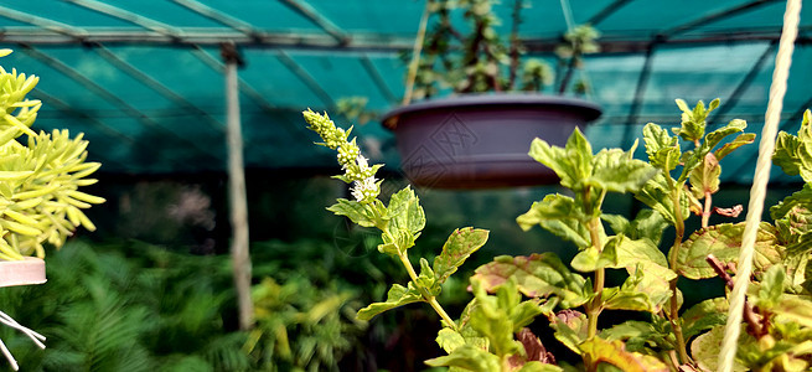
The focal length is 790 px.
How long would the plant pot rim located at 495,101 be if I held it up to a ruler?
about 25.8 centimeters
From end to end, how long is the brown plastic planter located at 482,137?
about 24.7 centimeters
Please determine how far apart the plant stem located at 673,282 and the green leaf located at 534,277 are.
about 8.8 centimeters
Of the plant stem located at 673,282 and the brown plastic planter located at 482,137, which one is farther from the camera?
the brown plastic planter
